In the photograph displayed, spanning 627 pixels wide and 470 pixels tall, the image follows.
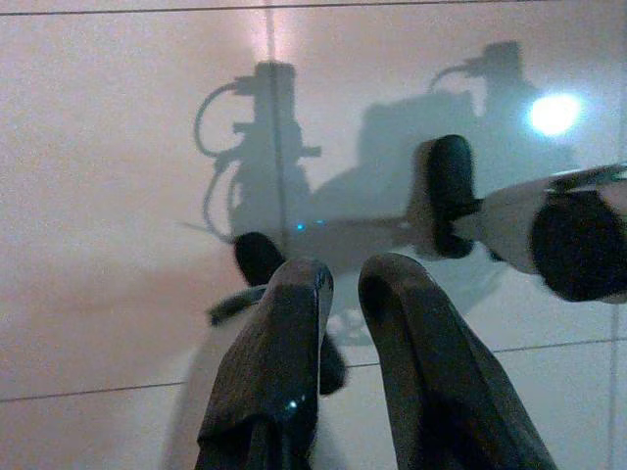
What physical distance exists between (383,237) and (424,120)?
192 millimetres

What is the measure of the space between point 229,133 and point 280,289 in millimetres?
548

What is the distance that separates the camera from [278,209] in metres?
0.62

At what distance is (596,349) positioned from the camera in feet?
2.35

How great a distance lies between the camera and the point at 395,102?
0.60 meters

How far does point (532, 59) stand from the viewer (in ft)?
2.01

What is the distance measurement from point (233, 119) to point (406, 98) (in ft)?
0.86

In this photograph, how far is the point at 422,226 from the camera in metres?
0.64

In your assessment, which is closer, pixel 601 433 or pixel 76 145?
pixel 76 145

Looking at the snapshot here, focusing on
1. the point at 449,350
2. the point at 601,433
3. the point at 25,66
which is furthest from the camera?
the point at 601,433

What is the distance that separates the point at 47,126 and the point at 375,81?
0.48 meters

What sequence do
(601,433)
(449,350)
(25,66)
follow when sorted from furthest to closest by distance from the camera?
(601,433) > (25,66) > (449,350)

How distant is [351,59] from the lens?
0.59 metres

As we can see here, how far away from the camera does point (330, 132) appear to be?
1.978ft

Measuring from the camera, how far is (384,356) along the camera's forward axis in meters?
0.09

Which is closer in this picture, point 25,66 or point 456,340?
point 456,340

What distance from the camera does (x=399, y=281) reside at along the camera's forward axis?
82mm

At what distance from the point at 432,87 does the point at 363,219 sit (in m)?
0.23

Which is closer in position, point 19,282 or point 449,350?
point 449,350

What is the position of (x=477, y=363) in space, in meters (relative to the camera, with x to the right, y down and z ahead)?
(0.025, 0.021, 0.064)

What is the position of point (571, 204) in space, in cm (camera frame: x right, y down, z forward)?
(18.8, -2.3, 29.5)

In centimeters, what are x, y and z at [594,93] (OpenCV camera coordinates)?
(43.9, -22.6, 63.3)

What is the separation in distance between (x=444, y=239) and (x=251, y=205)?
30.4 cm
